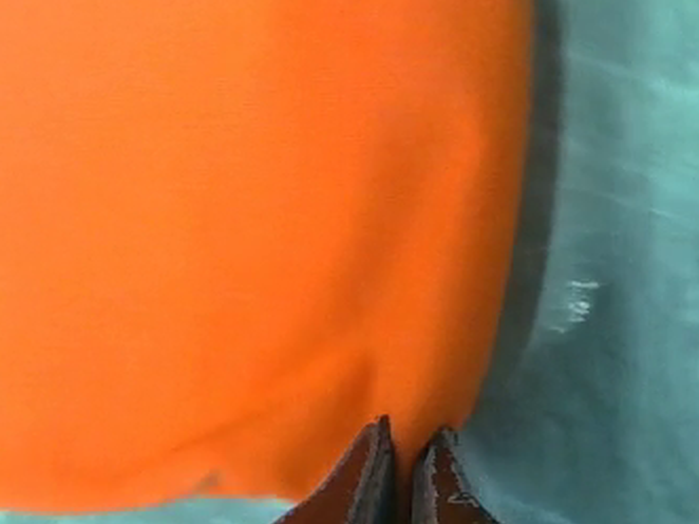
how far away is the spot at pixel (357, 140) from the camera in this shot
I need it in centimeters.
Answer:
16.0
distance from the spot at pixel (617, 203) to the spot at pixel (357, 140) in centimeters?
Answer:
5.0
Okay, how far behind the spot at pixel (689, 341) does the spot at pixel (288, 499) sit in centimeters?
Answer:
3.0
Between the spot at pixel (288, 499) and the spot at pixel (628, 62), how far is it in centimeters?
Answer:
11.0
How far is the spot at pixel (617, 203) from where the picture was taken in centimeters?
Answer:
14.9
What distance separates the spot at pixel (539, 89) from the camera in centimeters?
Answer:
15.5
Does the spot at pixel (493, 195) fall at a range of less than 26 centimeters from the camera? Answer yes or no.
Answer:
yes
